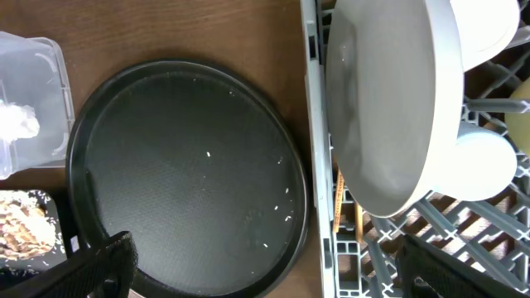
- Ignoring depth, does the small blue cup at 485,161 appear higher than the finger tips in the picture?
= yes
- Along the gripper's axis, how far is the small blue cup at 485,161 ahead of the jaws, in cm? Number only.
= 10.8
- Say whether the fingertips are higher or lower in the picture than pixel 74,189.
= lower
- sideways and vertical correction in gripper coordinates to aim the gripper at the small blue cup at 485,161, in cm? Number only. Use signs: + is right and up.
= [+16.8, -2.2]
